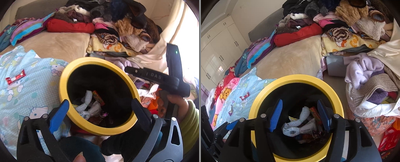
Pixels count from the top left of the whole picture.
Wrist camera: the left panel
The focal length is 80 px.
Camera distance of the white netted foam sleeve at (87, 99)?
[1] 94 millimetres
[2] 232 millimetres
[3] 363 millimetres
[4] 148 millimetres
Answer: [3]
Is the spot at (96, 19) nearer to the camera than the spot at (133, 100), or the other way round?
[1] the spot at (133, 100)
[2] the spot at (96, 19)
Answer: [1]
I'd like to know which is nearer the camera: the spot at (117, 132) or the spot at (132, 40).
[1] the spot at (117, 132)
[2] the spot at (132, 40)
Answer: [1]
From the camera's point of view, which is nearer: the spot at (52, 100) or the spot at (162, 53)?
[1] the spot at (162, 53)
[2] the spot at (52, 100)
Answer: [2]
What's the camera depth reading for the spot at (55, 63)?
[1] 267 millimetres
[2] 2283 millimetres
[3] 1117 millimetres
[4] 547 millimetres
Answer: [1]
